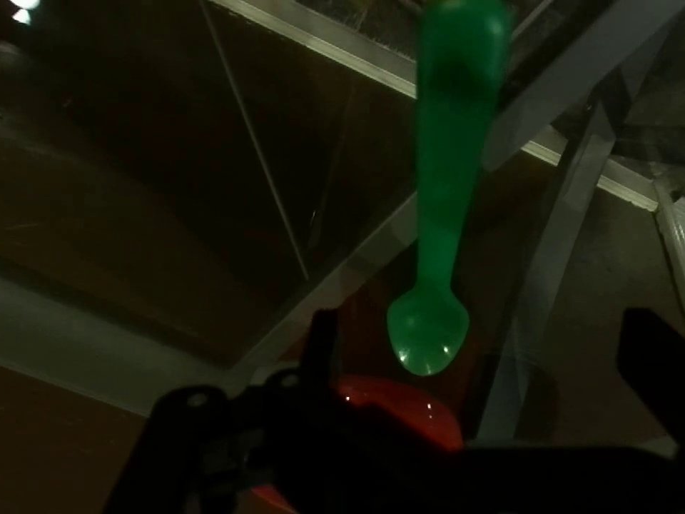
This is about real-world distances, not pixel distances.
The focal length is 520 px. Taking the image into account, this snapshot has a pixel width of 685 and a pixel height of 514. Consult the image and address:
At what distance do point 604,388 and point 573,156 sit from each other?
33.5 centimetres

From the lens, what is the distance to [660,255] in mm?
863

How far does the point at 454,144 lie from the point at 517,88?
3.6 centimetres

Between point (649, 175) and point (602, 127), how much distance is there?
0.574 meters

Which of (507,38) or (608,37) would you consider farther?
(608,37)

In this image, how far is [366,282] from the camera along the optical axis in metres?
0.236

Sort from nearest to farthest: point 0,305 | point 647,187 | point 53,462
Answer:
1. point 0,305
2. point 53,462
3. point 647,187

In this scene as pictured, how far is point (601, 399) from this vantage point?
0.642m

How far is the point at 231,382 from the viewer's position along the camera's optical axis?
1.075 ft

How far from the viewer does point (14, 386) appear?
413 mm

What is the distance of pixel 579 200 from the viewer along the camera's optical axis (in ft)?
1.582

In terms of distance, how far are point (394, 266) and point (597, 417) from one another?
1.729 feet

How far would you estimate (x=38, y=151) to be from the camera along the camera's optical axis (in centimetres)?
56.0

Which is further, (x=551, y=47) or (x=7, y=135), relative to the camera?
(x=7, y=135)

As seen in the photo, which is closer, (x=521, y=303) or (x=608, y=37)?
(x=608, y=37)

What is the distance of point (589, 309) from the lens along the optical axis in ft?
2.382

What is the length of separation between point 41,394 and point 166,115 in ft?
1.078

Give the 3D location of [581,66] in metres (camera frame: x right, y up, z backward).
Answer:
(0.066, 0.053, -0.141)

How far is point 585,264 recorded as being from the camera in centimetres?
77.6

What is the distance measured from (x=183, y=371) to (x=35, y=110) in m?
0.409

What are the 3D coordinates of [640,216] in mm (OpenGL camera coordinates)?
(534, 72, -900)

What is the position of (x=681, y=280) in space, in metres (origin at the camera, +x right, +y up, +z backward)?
(0.569, -0.039, -0.838)

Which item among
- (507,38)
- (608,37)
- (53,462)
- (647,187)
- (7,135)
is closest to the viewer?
(507,38)
